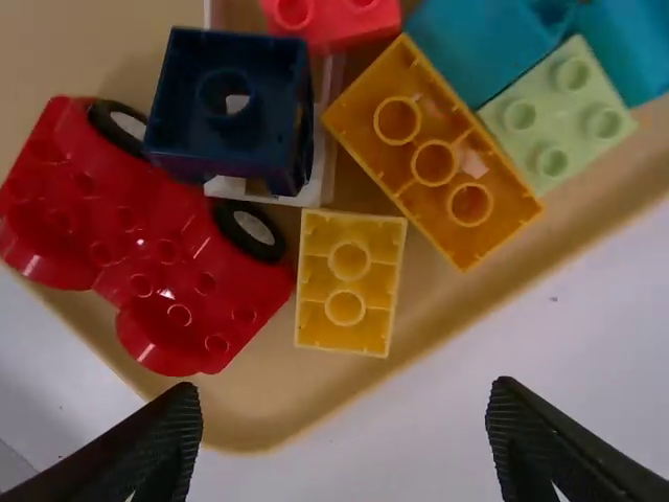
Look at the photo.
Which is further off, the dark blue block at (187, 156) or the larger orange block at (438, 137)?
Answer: The larger orange block
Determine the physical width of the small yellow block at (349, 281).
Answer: Roughly 1.2 in
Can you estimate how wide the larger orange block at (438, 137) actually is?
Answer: Roughly 1.2 in
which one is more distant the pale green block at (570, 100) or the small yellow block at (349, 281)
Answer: The small yellow block
